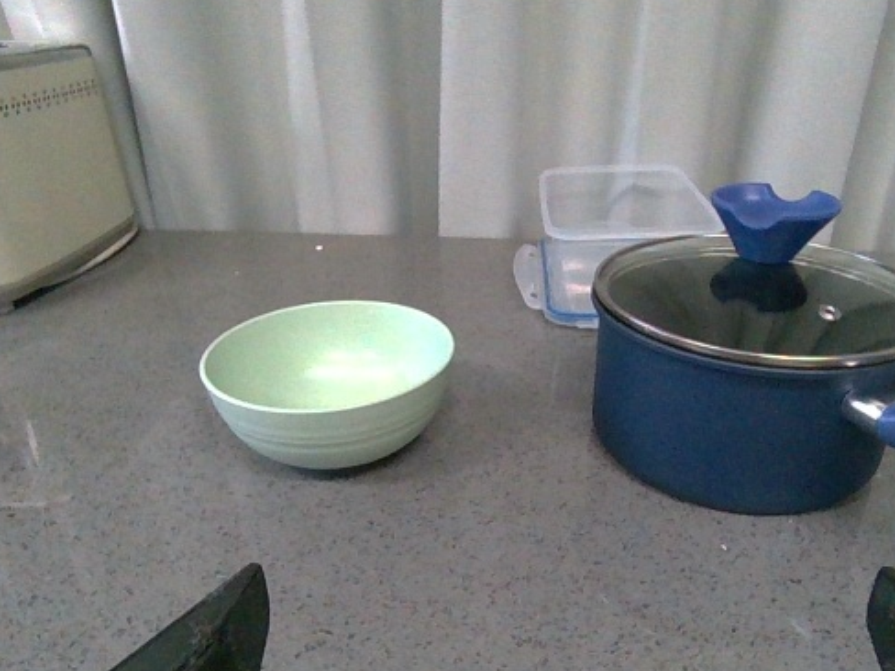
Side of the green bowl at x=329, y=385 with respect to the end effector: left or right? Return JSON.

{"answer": "left"}

